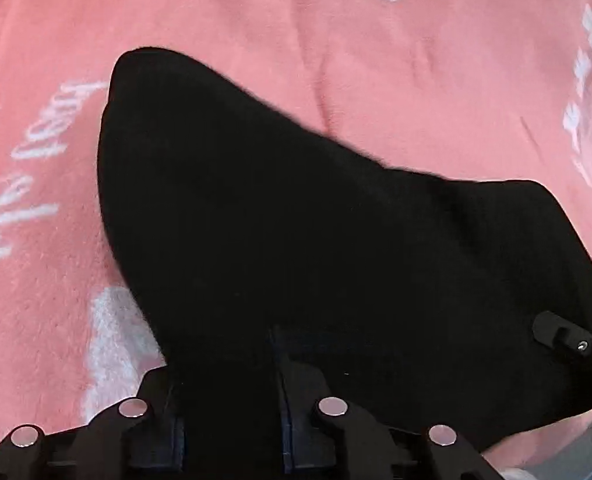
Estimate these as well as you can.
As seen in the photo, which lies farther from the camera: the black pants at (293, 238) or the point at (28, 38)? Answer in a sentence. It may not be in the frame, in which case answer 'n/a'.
As for the black pants at (293, 238) and the point at (28, 38), the farther away is the point at (28, 38).

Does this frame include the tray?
No

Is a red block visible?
No

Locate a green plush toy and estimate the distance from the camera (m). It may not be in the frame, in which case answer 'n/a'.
n/a

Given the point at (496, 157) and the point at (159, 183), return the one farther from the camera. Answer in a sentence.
Out of the point at (496, 157) and the point at (159, 183), the one further from the camera is the point at (496, 157).

